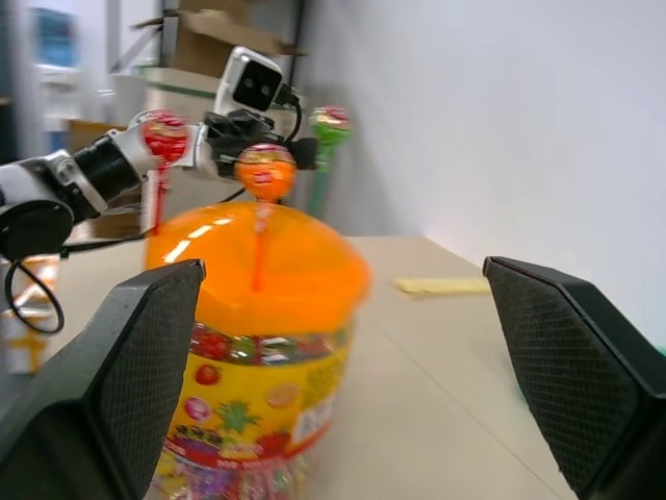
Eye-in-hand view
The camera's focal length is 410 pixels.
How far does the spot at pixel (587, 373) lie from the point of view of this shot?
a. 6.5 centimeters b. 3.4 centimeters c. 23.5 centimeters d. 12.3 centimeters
a.
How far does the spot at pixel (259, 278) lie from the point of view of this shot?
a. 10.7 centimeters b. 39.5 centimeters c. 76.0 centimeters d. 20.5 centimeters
d.
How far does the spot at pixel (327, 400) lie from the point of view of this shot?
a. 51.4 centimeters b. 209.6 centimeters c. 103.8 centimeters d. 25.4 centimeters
d.
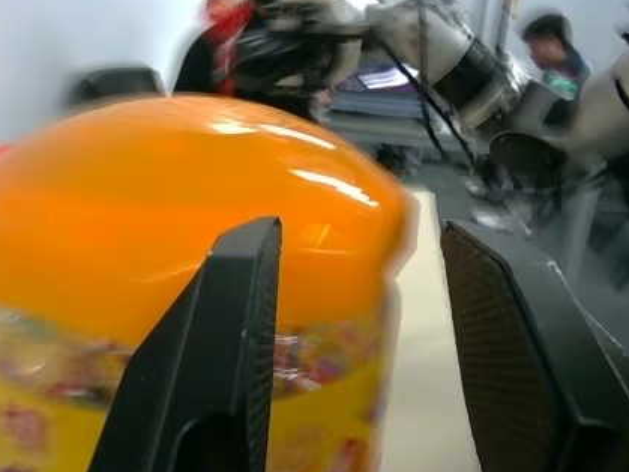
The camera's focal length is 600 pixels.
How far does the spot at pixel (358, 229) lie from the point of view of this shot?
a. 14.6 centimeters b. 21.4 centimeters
a.
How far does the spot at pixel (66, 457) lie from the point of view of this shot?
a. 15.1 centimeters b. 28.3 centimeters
a.
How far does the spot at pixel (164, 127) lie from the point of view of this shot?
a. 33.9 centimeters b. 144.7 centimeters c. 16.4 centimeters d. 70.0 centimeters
c.
